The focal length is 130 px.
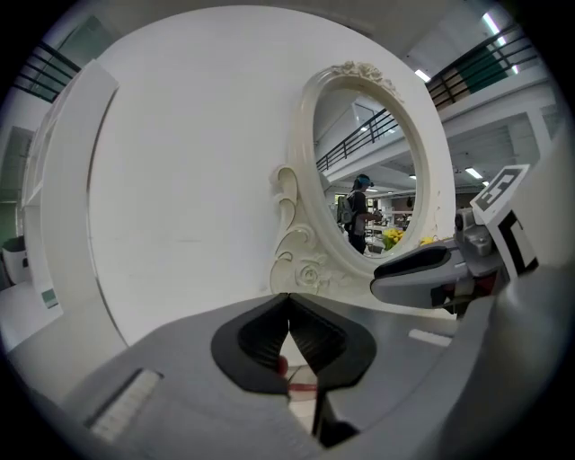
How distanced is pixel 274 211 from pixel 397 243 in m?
0.43

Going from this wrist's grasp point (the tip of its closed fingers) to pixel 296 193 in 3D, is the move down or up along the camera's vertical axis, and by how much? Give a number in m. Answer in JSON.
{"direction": "up", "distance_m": 0.123}

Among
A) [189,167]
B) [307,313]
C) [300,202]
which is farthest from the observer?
[189,167]

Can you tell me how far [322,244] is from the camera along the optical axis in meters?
0.29

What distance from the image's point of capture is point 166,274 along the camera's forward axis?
0.33 meters

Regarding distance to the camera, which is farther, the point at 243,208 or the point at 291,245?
the point at 243,208

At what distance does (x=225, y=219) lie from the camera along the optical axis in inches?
13.29

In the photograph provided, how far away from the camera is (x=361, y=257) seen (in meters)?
0.30

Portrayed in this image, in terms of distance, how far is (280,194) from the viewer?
267 millimetres

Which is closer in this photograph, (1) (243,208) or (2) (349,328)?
(2) (349,328)

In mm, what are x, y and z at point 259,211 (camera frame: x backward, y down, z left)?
(-334, -42, 68)

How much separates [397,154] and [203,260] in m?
3.71

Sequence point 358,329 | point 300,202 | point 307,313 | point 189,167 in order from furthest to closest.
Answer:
point 189,167 → point 300,202 → point 307,313 → point 358,329

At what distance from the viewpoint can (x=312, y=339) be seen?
72mm

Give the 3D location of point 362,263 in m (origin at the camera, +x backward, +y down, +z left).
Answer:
(-0.303, 0.088, -0.188)

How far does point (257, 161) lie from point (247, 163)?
0.090ft

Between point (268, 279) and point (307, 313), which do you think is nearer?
point (307, 313)

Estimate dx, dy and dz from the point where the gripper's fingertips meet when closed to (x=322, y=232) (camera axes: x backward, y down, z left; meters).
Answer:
(-0.171, -0.045, -0.070)

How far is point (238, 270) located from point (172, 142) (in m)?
0.44

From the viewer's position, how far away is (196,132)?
29.0 cm

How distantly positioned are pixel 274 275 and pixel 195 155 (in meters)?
0.38

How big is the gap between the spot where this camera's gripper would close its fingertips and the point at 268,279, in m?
0.18

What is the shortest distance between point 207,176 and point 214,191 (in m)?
0.05

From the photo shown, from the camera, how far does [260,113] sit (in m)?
0.28

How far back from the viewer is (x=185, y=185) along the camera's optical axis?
12.55 inches

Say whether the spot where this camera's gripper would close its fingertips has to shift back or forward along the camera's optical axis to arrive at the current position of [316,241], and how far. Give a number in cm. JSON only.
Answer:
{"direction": "forward", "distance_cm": 17.8}

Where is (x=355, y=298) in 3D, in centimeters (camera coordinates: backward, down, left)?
(-32.3, 19.4, -18.9)
